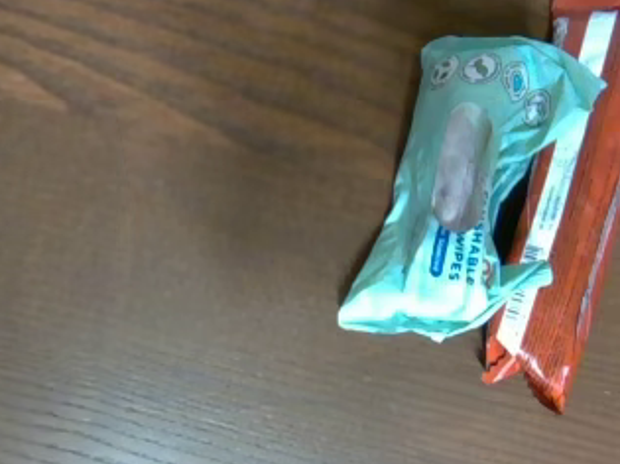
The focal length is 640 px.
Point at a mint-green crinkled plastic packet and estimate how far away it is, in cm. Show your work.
Position in the image: (506, 95)
Endpoints: (432, 336), (525, 40)
Size in the image = √((525 − 432)² + (336 − 40)²) = 310 px
Actual size ≈ 10.9 cm
Distance = focal length × actual size / size in the image = 640 × 10.9 / 310 = 22.5 cm
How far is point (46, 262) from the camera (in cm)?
26.8
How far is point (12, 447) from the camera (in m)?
0.272
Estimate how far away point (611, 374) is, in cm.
26.9
